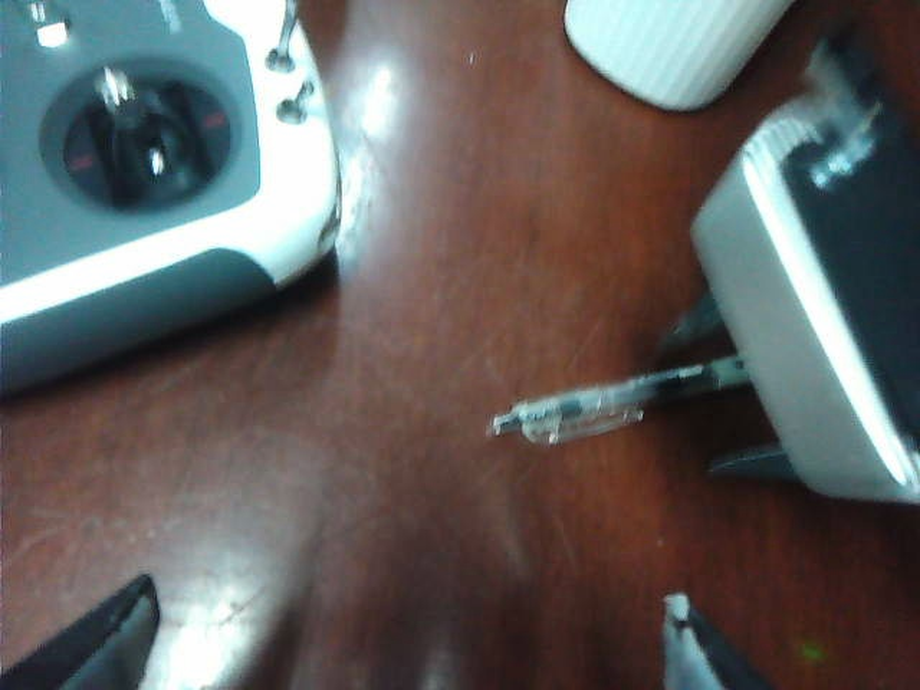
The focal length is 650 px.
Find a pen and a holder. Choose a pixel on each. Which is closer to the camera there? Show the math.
Pen: at (575, 411), depth ≈ 23.7 cm
Holder: at (669, 49), depth ≈ 27.3 cm
Comparison: 23.7 < 27.3
Closer: pen
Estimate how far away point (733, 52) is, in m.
0.27
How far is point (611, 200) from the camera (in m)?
0.28
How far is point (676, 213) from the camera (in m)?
0.28
